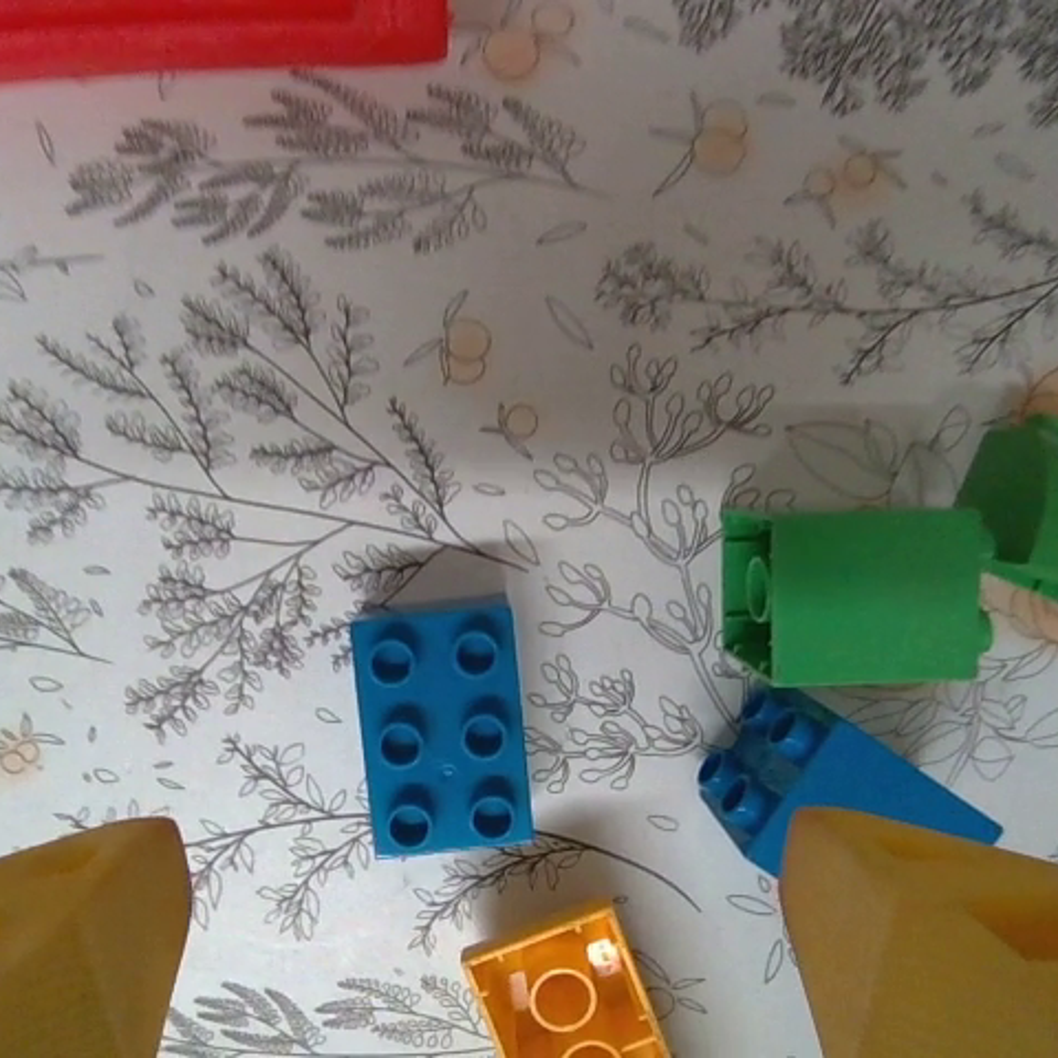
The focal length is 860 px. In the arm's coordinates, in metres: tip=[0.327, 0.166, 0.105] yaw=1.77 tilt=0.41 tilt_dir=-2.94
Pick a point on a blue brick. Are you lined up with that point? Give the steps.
Blue brick: at (437, 666)
Spot straight below the gripper: (481, 703)
Gap right in the picture ≈ -0.009 m
Gap up in the picture ≈ 0.007 m
Picture right, in the arm's axes = (cos(yaw), sin(yaw)) = (cos(1.77), sin(1.77)) = (-0.198, 0.980)
Picture up, in the arm's axes = (-sin(yaw), cos(yaw)) = (-0.980, -0.198)
Move = gap right × picture right + gap up × picture up = -0.009 × (-0.198, 0.980) + 0.007 × (-0.980, -0.198) = (-0.005, -0.010) m
New position = tip + move = (0.327, 0.166) + (-0.005, -0.010) = (0.322, 0.156) m
Length of the move = √((-0.005)² + (-0.010)²) = 0.011 m
Lined up (within 0.02 m)? 0.011 < 0.02, so yes
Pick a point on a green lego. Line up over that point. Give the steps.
Green lego: at (845, 596)
Spot straight below the gripper: (481, 703)
Gap right in the picture ≈ 0.065 m
Gap up in the picture ≈ 0.020 m
Picture right, in the arm's axes = (cos(yaw), sin(yaw)) = (cos(1.77), sin(1.77)) = (-0.198, 0.980)
Picture up, in the arm's axes = (-sin(yaw), cos(yaw)) = (-0.980, -0.198)
Move = gap right × picture right + gap up × picture up = 0.065 × (-0.198, 0.980) + 0.020 × (-0.980, -0.198) = (-0.032, 0.060) m
New position = tip + move = (0.327, 0.166) + (-0.032, 0.060) = (0.295, 0.226) m
Length of the move = √((-0.032)² + 0.060²) = 0.068 m
Already lined up (within 0.02 m)? 0.068 ≥ 0.02, so no
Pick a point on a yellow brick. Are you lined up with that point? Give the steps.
Yellow brick: at (560, 990)
Spot straight below the gripper: (481, 703)
Gap right in the picture ≈ 0.015 m
Gap up in the picture ≈ -0.059 m
Picture right, in the arm's axes = (cos(yaw), sin(yaw)) = (cos(1.77), sin(1.77)) = (-0.198, 0.980)
Picture up, in the arm's axes = (-sin(yaw), cos(yaw)) = (-0.980, -0.198)
Move = gap right × picture right + gap up × picture up = 0.015 × (-0.198, 0.980) + (-0.059) × (-0.980, -0.198) = (0.055, 0.026) m
New position = tip + move = (0.327, 0.166) + (0.055, 0.026) = (0.382, 0.192) m
Length of the move = √(0.055² + 0.026²) = 0.061 m
Lined up (within 0.02 m)? 0.061 ≥ 0.02, so no
